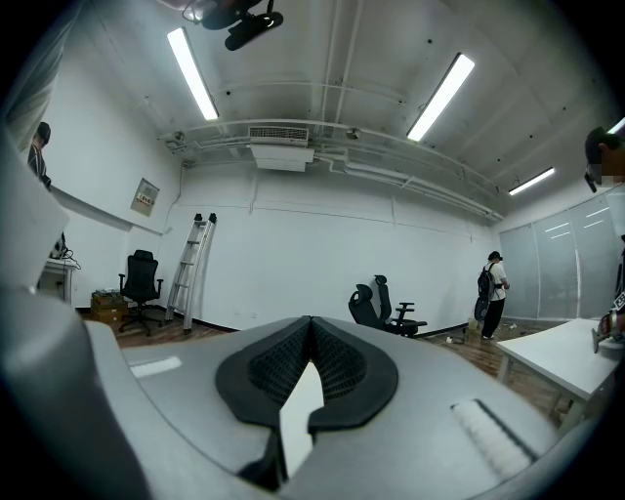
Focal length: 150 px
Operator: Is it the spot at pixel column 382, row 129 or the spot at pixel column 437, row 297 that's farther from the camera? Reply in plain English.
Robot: The spot at pixel column 437, row 297 lies farther out.
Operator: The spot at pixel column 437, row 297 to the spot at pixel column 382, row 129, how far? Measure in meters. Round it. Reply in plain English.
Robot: The distance is about 2.7 metres.
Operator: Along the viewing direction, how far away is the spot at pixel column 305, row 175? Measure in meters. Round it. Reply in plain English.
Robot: Approximately 2.0 metres.
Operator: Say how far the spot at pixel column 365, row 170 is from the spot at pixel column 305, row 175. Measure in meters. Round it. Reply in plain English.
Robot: Roughly 0.9 metres in a straight line.
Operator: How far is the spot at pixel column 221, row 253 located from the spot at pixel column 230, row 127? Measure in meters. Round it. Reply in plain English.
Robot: It's about 1.7 metres.
